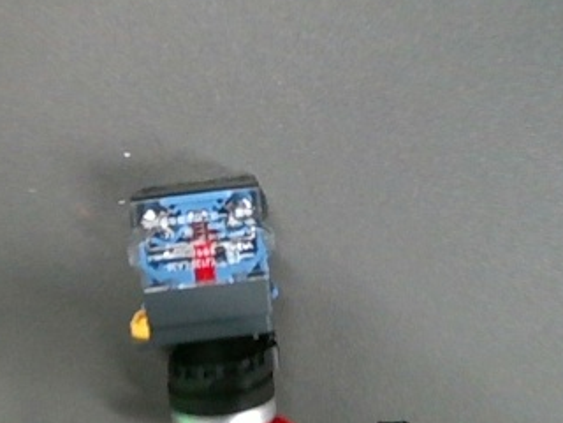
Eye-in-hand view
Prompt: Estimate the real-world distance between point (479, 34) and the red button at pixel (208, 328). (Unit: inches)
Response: 4.4

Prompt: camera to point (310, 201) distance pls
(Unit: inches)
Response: 7.9

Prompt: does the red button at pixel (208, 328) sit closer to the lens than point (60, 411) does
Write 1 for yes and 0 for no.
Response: 1

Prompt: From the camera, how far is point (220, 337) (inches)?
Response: 7.0

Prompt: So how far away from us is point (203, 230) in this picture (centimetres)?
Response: 17.2

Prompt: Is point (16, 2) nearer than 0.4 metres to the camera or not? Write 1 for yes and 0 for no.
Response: 1

